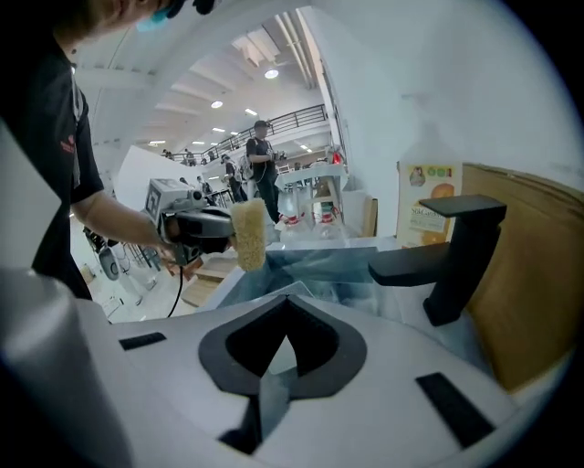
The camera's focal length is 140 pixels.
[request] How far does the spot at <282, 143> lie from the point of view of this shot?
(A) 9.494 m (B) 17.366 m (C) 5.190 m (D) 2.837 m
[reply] (C)
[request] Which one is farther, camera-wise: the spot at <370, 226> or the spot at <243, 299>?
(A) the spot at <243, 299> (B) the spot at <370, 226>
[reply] (B)
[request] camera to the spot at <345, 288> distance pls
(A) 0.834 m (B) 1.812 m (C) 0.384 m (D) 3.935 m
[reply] (C)
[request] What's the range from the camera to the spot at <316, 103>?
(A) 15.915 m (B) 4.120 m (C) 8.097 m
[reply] (B)
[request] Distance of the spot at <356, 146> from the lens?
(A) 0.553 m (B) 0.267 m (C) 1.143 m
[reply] (C)
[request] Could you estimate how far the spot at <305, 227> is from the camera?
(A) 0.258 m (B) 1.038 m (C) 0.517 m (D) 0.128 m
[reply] (B)
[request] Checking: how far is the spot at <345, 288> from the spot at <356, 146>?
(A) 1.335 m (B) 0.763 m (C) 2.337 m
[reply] (A)
